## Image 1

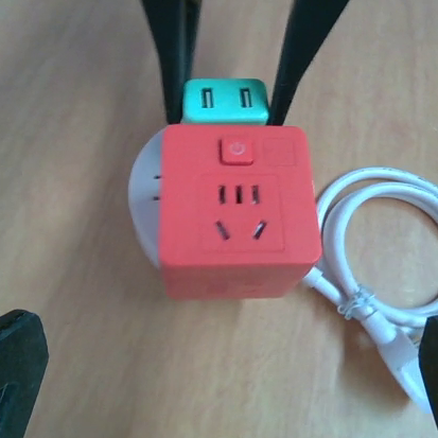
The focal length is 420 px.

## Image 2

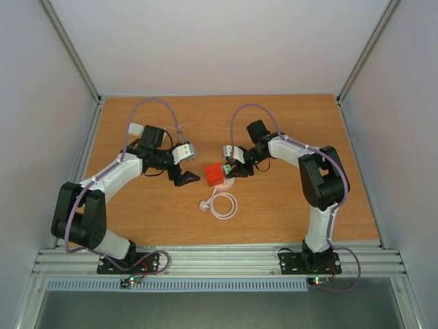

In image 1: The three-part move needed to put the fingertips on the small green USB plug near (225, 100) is 5 mm to the left, 25 mm up and 121 mm forward.
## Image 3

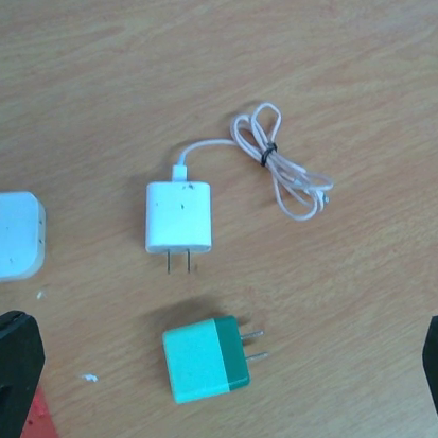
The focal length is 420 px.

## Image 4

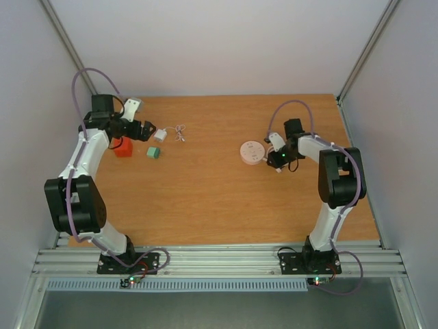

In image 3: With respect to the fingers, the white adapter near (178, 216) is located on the left.
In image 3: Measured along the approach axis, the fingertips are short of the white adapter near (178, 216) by 159 mm.
